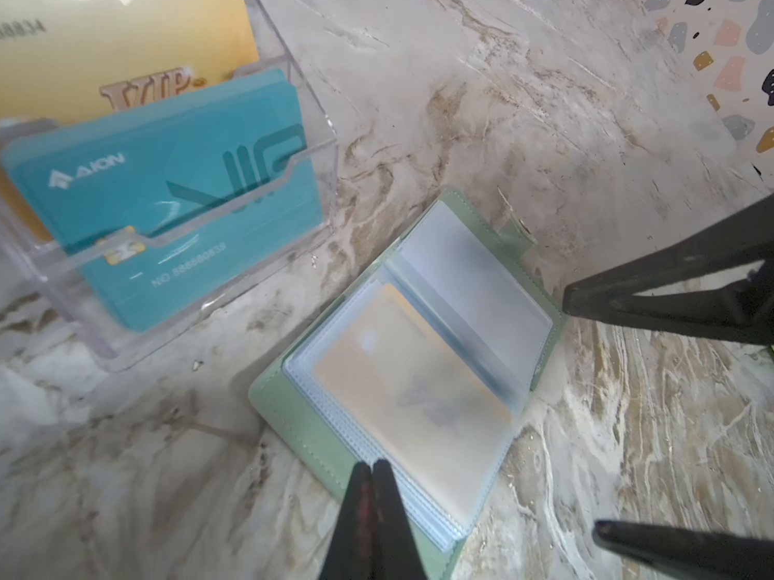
<question>With depth measured from the camera, does `depth(the mint-green booklet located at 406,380) > depth(the golden yellow credit card located at 85,44)` hold?</question>
<answer>yes</answer>
<question>Which of the mint-green booklet or the golden yellow credit card located at 85,44 leaves more empty space between itself and the top of the image?</question>
<answer>the mint-green booklet</answer>
<question>Suppose the mint-green booklet leans over sideways onto the golden yellow credit card located at 85,44. Which side of the mint-green booklet should be propped, left or right, camera's view?</question>
<answer>left</answer>
<question>Which direction, left or right from the camera's perspective, does the mint-green booklet travel if someone pushes it directly toward the golden yellow credit card located at 85,44?</question>
<answer>left</answer>
